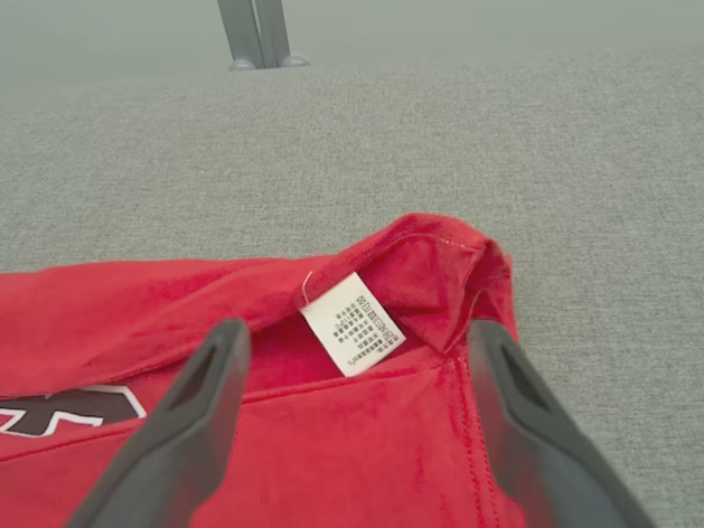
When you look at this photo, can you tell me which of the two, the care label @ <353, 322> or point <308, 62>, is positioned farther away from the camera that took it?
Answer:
Point <308, 62> is the farther one.
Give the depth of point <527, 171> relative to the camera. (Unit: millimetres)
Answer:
It's 292mm away.
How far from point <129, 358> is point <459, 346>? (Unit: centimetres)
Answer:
Around 12.6cm, point to point.
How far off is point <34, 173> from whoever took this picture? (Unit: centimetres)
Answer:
Point <34, 173> sits about 31.9cm away.
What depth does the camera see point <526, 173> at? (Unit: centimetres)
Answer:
That's 29.0cm.
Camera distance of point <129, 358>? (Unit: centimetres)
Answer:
About 21.2cm from the camera.
